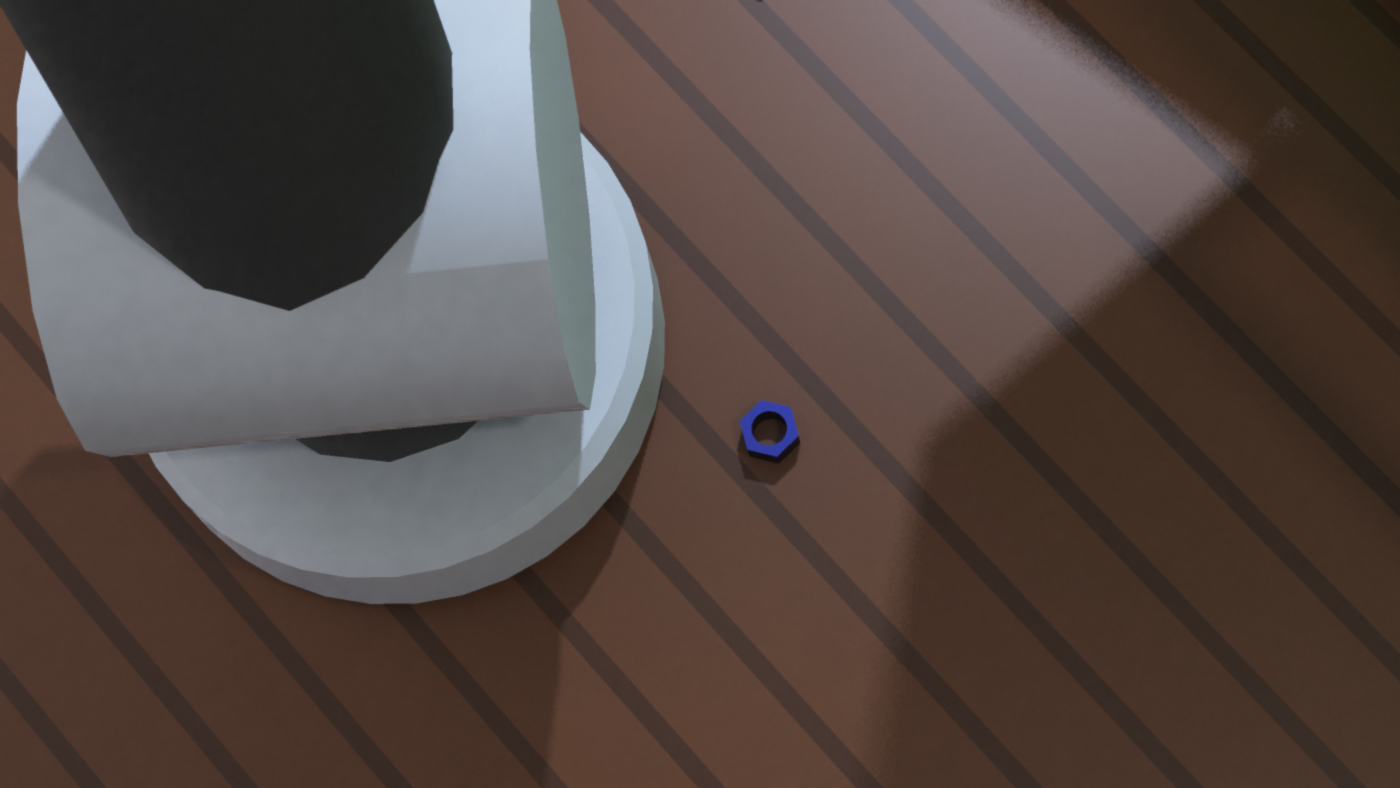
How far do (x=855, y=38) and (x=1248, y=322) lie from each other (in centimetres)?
12.2

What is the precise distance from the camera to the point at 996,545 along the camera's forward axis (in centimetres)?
79.9

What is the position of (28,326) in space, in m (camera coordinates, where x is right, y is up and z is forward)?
(-0.169, 0.017, 0.838)

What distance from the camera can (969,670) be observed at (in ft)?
2.593

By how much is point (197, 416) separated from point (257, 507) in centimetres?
7.9

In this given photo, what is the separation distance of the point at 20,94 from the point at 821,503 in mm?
223

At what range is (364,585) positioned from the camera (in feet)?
2.581

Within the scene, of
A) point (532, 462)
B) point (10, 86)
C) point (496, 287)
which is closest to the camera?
point (496, 287)

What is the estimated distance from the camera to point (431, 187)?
0.677 metres

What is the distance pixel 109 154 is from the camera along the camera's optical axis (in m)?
0.638

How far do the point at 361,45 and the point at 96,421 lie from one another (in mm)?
131

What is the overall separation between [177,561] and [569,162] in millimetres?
156

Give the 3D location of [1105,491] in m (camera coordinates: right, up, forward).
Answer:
(0.097, -0.023, 0.800)

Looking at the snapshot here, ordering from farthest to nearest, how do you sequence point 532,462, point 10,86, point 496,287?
1. point 10,86
2. point 532,462
3. point 496,287

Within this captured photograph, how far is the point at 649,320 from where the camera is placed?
0.790 metres

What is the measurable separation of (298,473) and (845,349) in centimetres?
13.7

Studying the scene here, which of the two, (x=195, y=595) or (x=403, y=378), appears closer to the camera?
(x=403, y=378)

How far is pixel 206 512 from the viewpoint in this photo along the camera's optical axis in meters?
0.785

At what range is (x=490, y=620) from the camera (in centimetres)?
80.5

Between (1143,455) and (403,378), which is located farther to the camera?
(1143,455)

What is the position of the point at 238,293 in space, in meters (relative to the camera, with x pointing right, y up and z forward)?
(-0.094, 0.021, 0.681)

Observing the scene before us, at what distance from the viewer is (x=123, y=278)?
2.241ft
